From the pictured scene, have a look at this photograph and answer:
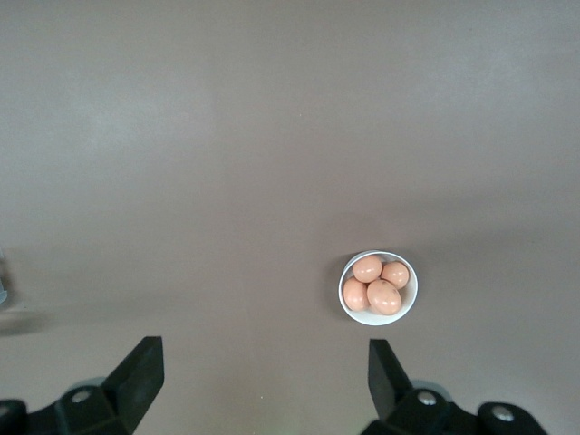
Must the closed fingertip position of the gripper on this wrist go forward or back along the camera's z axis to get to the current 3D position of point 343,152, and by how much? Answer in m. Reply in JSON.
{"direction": "forward", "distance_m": 0.361}

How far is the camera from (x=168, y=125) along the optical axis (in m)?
0.52

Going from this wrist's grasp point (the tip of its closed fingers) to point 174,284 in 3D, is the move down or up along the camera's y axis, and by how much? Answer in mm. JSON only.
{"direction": "down", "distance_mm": 47}

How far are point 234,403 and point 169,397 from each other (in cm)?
11.5

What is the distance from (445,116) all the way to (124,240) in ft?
1.73

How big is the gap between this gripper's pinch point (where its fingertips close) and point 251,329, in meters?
0.45

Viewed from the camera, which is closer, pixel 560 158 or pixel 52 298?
pixel 560 158

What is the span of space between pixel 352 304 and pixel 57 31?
574mm

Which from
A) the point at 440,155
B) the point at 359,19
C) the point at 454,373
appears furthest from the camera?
the point at 454,373

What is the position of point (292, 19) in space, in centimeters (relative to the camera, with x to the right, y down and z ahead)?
(0.0, -27.8, 48.5)

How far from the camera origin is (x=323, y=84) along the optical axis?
0.50 m

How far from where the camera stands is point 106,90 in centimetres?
50.5

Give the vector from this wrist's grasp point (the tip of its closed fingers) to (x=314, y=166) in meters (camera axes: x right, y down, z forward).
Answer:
(0.045, -0.139, 0.365)

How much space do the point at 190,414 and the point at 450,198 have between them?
58.0 centimetres

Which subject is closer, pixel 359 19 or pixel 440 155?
pixel 359 19

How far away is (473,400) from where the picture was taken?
61.7cm

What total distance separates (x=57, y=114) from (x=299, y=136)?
35.8 cm

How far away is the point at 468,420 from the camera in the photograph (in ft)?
0.33

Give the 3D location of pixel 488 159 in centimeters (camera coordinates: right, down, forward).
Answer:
(29.7, -9.1, 52.6)

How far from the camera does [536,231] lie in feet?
1.81

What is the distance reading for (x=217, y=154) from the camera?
525 millimetres

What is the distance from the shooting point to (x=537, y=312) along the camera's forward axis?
580mm

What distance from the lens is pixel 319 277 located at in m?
0.57

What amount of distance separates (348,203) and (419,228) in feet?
0.39

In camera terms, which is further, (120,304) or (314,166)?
(120,304)

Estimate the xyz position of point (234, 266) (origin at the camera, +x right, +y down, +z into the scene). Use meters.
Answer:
(-0.093, 0.077, 0.564)

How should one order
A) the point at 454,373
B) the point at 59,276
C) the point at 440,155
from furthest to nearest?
the point at 454,373 > the point at 59,276 > the point at 440,155
